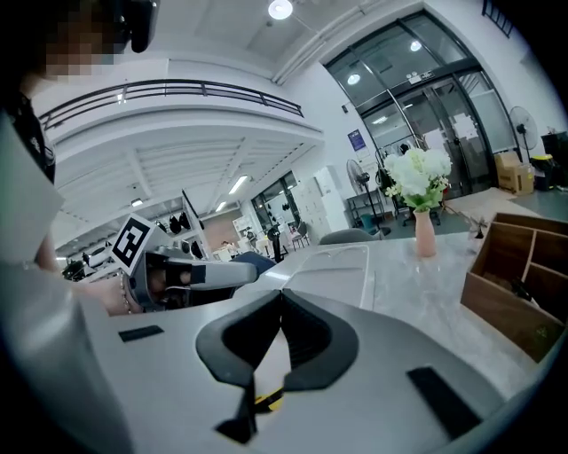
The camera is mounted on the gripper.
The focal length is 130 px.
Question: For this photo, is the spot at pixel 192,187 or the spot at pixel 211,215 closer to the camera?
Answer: the spot at pixel 192,187

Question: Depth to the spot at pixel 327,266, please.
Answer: 1.1 ft

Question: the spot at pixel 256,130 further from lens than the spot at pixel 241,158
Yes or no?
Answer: no

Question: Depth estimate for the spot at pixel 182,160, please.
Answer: 6.7 ft

